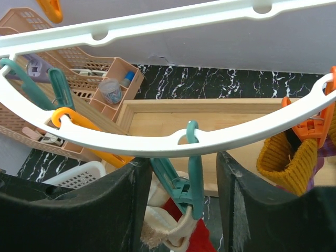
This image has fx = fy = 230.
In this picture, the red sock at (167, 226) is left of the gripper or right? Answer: Left.
